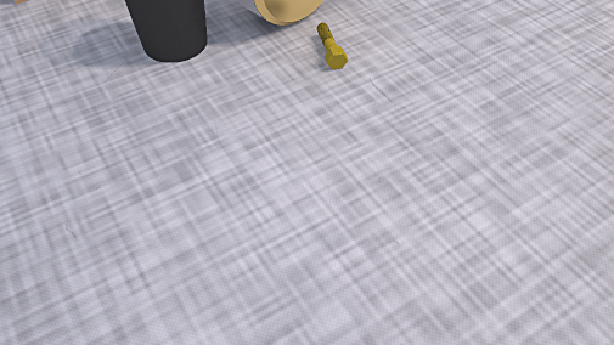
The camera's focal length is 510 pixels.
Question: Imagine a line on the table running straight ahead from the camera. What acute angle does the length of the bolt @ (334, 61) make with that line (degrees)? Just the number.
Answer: 15

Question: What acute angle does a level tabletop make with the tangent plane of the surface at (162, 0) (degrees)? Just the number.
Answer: 87

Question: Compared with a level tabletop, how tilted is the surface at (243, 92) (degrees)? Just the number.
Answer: 0

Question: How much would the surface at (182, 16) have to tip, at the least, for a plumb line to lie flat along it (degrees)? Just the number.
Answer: 4

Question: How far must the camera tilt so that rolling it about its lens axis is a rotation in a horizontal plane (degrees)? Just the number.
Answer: 41

